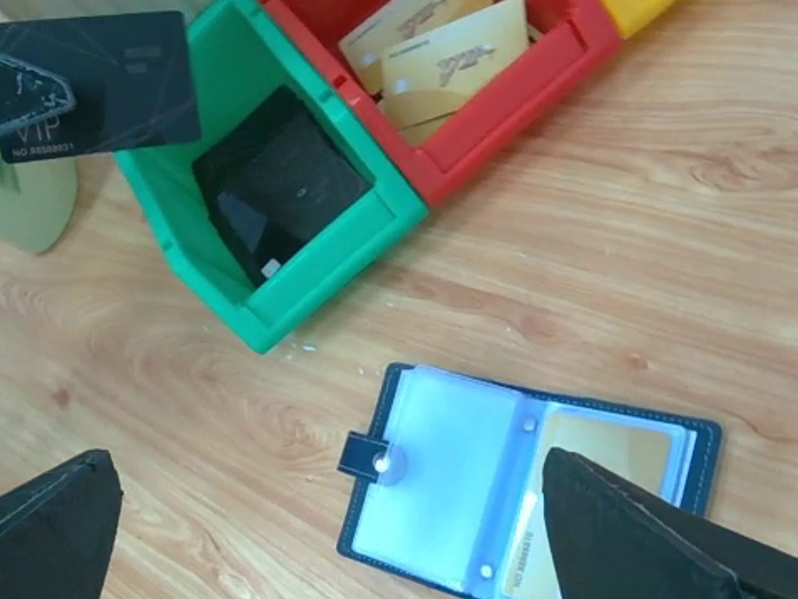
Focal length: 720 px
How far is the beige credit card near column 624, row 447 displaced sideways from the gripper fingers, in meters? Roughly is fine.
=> Right: 0.13 m.
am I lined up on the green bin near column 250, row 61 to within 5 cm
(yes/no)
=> No.
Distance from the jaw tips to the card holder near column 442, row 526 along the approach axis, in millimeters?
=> Approximately 83 mm.
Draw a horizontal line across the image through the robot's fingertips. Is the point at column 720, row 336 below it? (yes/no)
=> No.
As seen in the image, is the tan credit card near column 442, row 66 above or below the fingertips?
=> Above.
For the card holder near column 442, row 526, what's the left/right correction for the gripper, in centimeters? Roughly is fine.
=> Right: 6 cm.
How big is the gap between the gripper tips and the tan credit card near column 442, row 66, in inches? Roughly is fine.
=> Approximately 13 in.
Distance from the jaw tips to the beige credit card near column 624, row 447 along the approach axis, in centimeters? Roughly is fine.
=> Approximately 10 cm.
